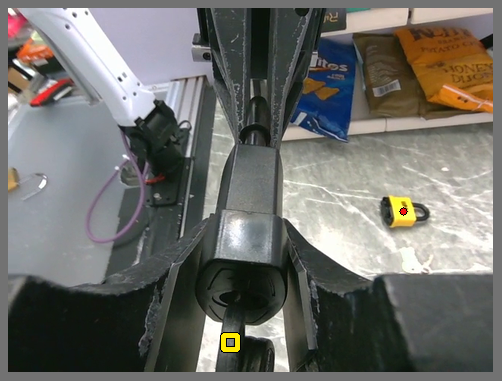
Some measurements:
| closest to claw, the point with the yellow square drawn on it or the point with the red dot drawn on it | point with the yellow square drawn on it |
